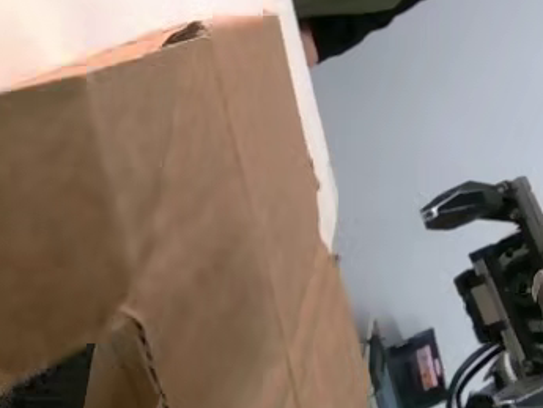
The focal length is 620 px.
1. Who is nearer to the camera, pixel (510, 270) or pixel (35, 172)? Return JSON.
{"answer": "pixel (35, 172)"}
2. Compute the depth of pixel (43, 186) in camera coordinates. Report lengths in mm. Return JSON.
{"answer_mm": 47}
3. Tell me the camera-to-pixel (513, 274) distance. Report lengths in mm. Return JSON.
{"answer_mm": 286}
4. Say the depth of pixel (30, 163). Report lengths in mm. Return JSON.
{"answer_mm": 47}
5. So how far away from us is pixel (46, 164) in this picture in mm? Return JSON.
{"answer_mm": 47}
